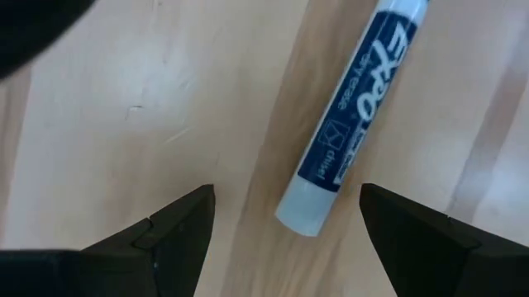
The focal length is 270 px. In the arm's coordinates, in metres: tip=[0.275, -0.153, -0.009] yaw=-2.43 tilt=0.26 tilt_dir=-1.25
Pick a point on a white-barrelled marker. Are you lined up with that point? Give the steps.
White-barrelled marker: pixel (303, 209)
Going straight down, the gripper lands at: (291, 197)
Gap right in the picture ~ 0.005 m
Gap up in the picture ~ -0.004 m
Picture right, in the arm's axes = (cos(yaw), sin(yaw)) = (cos(-2.43), sin(-2.43)) = (-0.757, -0.653)
Picture up, in the arm's axes = (-sin(yaw), cos(yaw)) = (0.653, -0.757)
Move = gap right * picture right + gap up * picture up = 0.005 * (-0.757, -0.653) + (-0.004) * (0.653, -0.757) = (-0.006, 0.000) m
Target = tip + move = (0.275, -0.153) + (-0.006, 0.000) = (0.269, -0.153) m
Length of the move = sqrt((-0.006)**2 + 0.000**2) = 0.006 m
Lined up (within 0.02 m)? 0.006 < 0.02, so yes
